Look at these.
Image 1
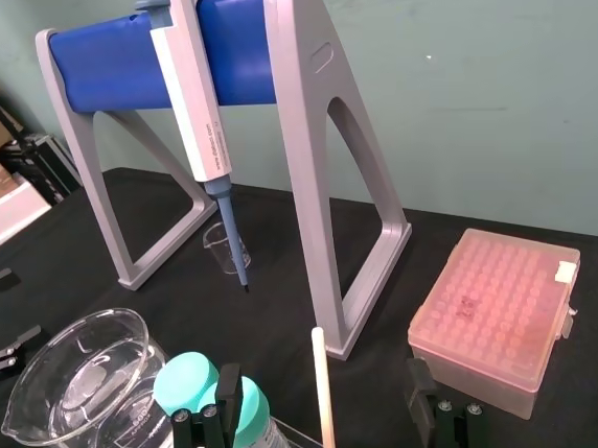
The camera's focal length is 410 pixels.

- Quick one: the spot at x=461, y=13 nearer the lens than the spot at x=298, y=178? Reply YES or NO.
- NO.
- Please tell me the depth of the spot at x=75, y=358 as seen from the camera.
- ~280 mm.
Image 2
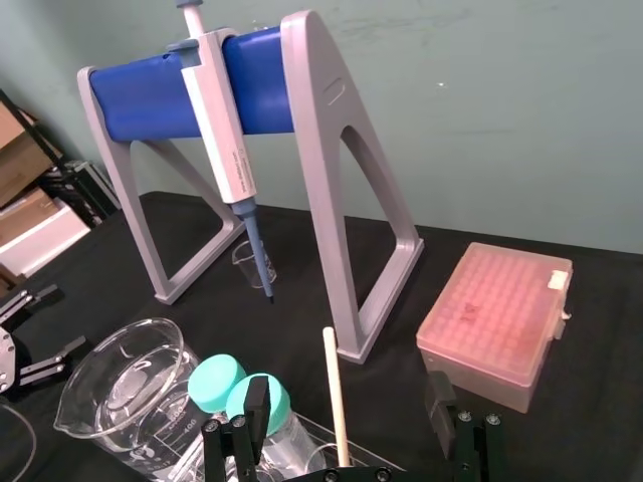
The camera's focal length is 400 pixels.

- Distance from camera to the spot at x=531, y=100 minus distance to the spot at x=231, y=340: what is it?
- ~147 mm.
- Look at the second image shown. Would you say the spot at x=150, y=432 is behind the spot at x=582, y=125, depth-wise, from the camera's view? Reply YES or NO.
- NO.
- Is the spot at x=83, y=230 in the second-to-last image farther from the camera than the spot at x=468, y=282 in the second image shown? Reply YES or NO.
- YES.
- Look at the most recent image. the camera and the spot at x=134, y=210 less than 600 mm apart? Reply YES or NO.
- YES.
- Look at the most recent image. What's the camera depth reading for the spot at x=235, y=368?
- ~248 mm.
